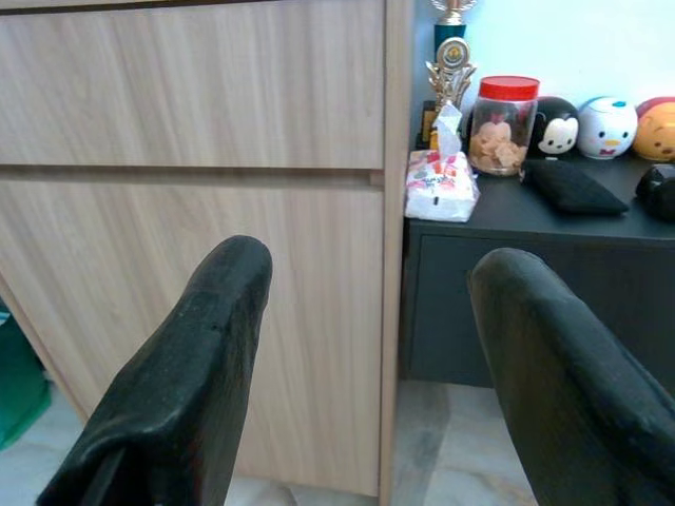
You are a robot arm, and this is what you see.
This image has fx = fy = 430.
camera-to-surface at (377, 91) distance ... 378 mm
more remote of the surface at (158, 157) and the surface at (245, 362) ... the surface at (158, 157)
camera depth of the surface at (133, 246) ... 535 mm
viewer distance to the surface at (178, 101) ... 419 mm
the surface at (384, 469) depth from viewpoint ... 698 mm
